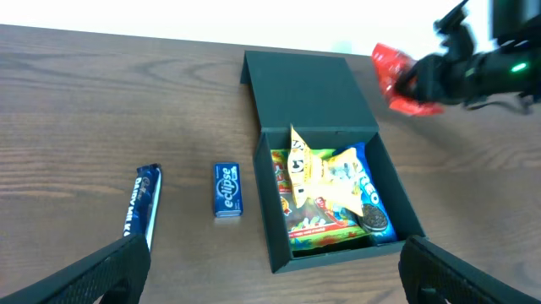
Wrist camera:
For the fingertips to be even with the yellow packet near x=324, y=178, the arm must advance 10.8 in.
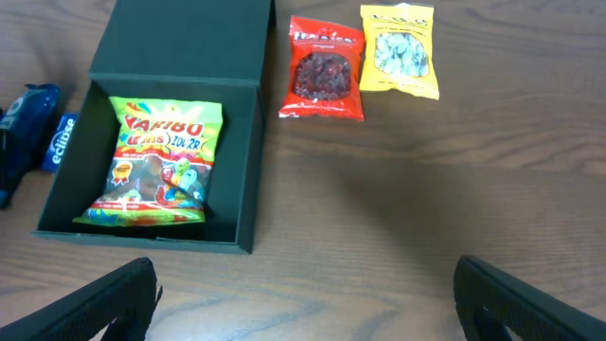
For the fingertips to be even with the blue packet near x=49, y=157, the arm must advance 10.9 in.
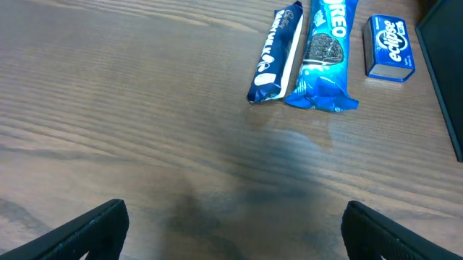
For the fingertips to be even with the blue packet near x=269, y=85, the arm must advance 5.2 in.
